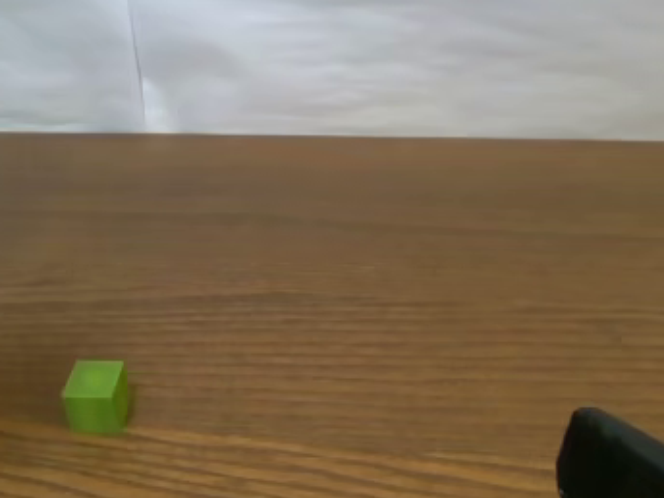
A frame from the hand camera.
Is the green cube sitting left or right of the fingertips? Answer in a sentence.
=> To line up with the green cube, the gripper must shift left.
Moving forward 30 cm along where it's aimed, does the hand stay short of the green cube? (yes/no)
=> No
